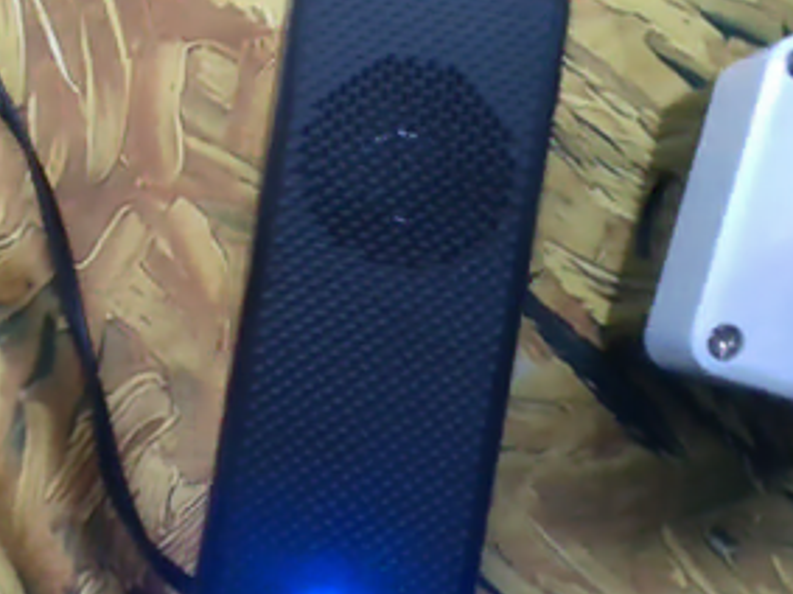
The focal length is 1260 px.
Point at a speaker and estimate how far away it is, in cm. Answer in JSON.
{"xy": [421, 46], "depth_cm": 26.2}
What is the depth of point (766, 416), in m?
0.322
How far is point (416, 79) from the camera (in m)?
0.262
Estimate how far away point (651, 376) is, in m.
0.320
